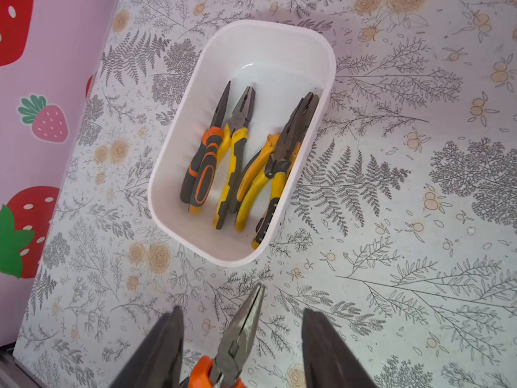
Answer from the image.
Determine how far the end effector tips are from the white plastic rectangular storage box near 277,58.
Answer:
31.9 centimetres
